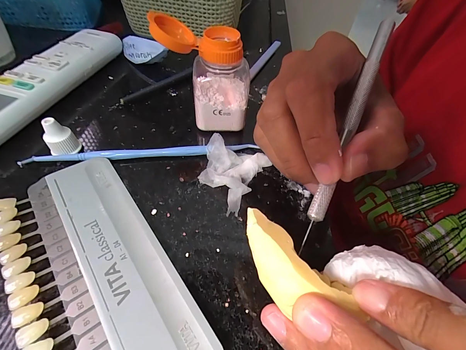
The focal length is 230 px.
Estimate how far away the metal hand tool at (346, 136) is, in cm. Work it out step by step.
Edges: (391, 17), (299, 255)
Physical size parallel to the image plane ≈ 13.1 cm
Apparent size = √((391 - 299)² + (255 - 17)²) = 255 px
Depth = focal length × physical size / apparent size = 230 × 13.1 / 255 = 11.8 cm
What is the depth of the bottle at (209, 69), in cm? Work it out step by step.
Edges: (162, 12), (222, 131)
Physical size parallel to the image plane ≈ 9.9 cm
Apparent size = √((222 - 162)² + (131 - 12)²) = 133 px
Depth = focal length × physical size / apparent size = 230 × 9.9 / 133 = 17.1 cm
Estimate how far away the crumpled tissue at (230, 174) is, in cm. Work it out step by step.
Edges: (266, 156), (226, 215)
Physical size parallel to the image plane ≈ 5.1 cm
Apparent size = √((266 - 226)² + (215 - 156)²) = 71 px
Depth = focal length × physical size / apparent size = 230 × 5.1 / 71 = 16.5 cm
